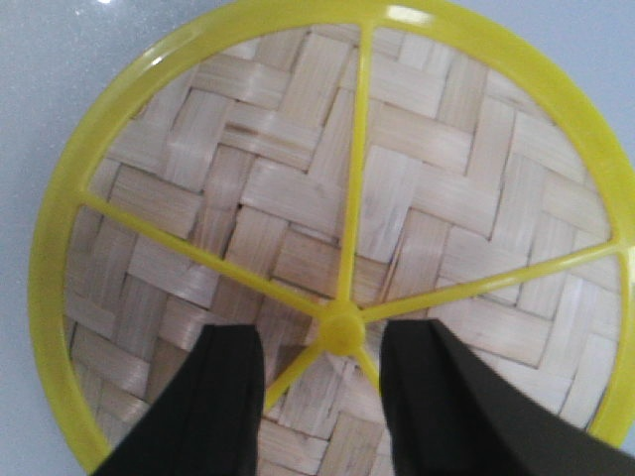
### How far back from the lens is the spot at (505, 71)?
approximately 16.5 cm

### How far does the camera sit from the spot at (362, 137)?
approximately 15.6 cm

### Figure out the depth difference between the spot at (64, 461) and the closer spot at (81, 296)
approximately 2.8 cm

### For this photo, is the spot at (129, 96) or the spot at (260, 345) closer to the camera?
the spot at (260, 345)

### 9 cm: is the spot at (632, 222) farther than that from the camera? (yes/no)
yes

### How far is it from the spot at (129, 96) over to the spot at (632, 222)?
approximately 17.6 cm

